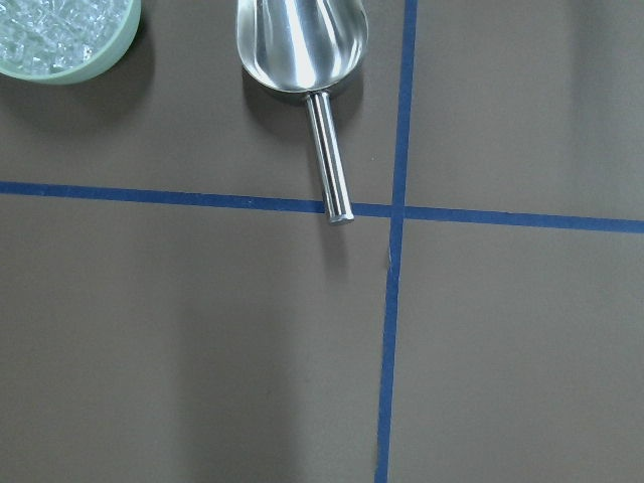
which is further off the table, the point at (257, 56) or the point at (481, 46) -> The point at (257, 56) is higher.
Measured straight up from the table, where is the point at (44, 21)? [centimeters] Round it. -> It's 4 cm up.
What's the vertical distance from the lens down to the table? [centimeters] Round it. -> The camera is at 37 cm.
